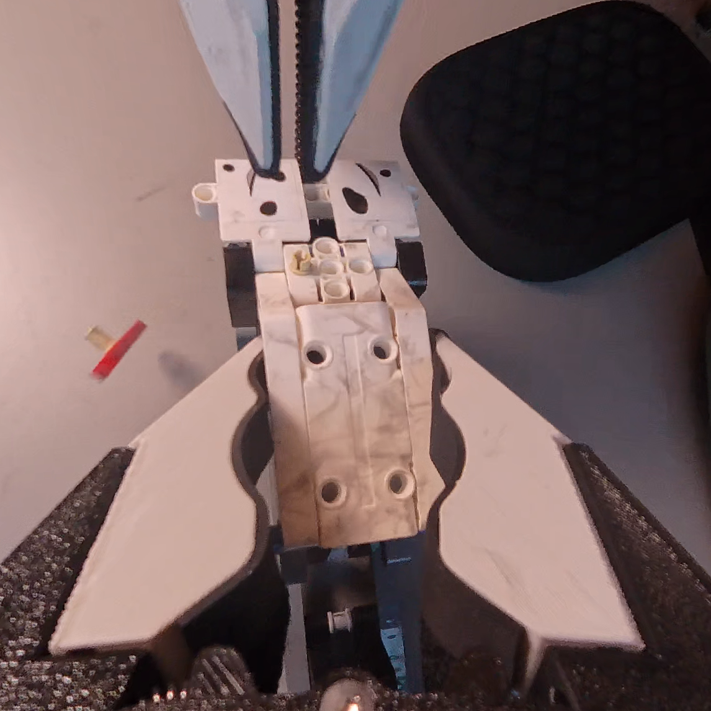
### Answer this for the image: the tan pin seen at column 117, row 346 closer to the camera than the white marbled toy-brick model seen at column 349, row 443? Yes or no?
No

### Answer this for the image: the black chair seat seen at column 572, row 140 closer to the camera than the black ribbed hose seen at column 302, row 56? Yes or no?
No

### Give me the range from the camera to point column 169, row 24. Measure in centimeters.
Close to 25.7 centimeters.

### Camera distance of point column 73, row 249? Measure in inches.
It's about 8.3 inches away.

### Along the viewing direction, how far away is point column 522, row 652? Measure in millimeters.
Looks like 61 millimeters.

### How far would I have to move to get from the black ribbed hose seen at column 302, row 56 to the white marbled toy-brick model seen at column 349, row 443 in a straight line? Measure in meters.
About 0.077 meters, straight-line.

